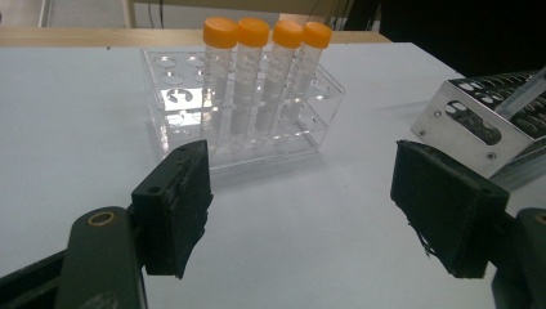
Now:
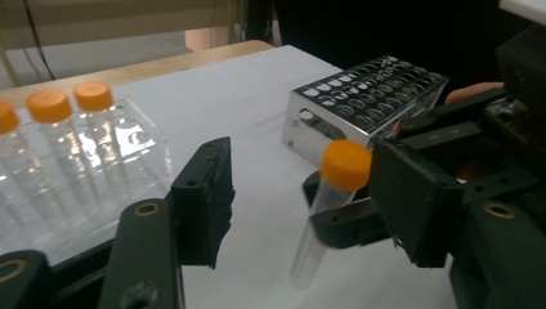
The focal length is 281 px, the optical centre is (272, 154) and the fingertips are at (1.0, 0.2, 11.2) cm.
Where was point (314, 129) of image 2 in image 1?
[459, 123]
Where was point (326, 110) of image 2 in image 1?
[485, 106]
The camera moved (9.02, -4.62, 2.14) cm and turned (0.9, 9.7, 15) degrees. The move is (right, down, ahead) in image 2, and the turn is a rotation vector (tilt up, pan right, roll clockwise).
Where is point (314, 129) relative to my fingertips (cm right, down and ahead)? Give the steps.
Match in image 1: (459, 123)
Lens distortion: small
Corrected for the turn = (459, 123) rotated by (-0.9, -9.7, -15) degrees = (385, 93)
Disparity in x = 385 - 314 = 71 px
Pixels from centre = 385 - 272 = 113 px
Depth = (focal length · move right - pixels from centre · move ahead) / disparity = (281 · 9.02 - 113 · 2.14) / 71 = (2534.62 - 241.82) / 71 = 2292.8 / 71 = 32.3 cm
Right of the camera = (x - centre x) · depth / focal length = (314 - 272) · 32.3 / 281 = 4.8 cm
Down from the camera = (y - centre y) · depth / focal length = (129 - 154) · 32.3 / 281 = -2.9 cm
Offset = (right, down, depth) - fingertips = (4.8, -2.9, 32.3) - (1.0, 0.2, 11.2) = (3.8, -3.1, 21.1) cm
Would closing now pinch that exact spot? no
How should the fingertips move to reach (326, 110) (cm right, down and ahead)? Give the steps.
Match in image 1: (485, 106)
Lens distortion: small
Corrected for the turn = (485, 106) rotated by (-0.9, -9.7, -15) degrees = (402, 73)
Disparity in x = 402 - 326 = 76 px
Pixels from centre = 402 - 272 = 130 px
Depth = (focal length · move right - pixels from centre · move ahead) / disparity = (281 · 9.02 - 130 · 2.14) / 76 = (2534.62 - 278.2) / 76 = 2256.42 / 76 = 29.7 cm
Right of the camera = (x - centre x) · depth / focal length = (326 - 272) · 29.7 / 281 = 5.7 cm
Down from the camera = (y - centre y) · depth / focal length = (110 - 154) · 29.7 / 281 = -4.7 cm
Offset = (right, down, depth) - fingertips = (5.7, -4.7, 29.7) - (1.0, 0.2, 11.2) = (4.7, -4.9, 18.5) cm
Would closing now pinch that exact spot? no
